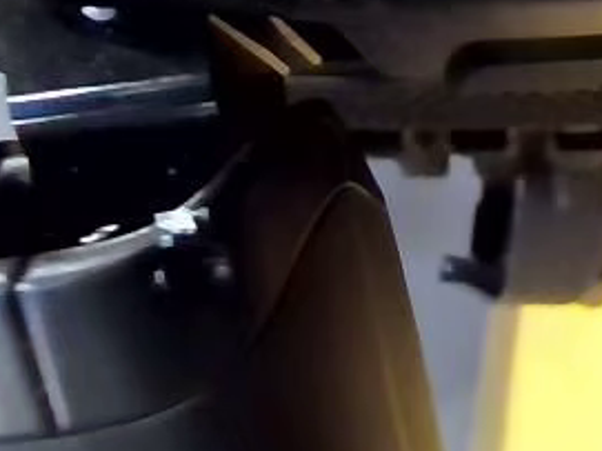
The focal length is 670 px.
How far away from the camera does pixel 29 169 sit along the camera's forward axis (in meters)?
0.068

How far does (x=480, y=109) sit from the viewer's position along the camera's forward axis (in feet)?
0.233

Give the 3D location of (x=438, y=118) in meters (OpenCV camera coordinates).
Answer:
(0.015, -0.012, 0.073)

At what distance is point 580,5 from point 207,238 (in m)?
0.035

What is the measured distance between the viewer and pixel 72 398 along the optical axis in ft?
0.174

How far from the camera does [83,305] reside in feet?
0.168

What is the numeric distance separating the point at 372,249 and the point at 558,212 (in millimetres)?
38

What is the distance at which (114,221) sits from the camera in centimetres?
6.7

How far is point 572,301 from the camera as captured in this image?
111mm

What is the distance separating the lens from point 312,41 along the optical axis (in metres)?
0.063

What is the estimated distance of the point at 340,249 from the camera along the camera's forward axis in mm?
65

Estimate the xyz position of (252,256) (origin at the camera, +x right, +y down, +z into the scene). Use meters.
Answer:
(-0.004, 0.002, 0.055)

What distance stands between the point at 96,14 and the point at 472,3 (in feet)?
0.112

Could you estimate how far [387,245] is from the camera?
0.072 metres

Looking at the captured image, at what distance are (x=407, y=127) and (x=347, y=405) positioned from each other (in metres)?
0.033

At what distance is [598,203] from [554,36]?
0.132 ft

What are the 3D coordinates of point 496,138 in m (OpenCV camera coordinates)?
(0.025, -0.011, 0.085)
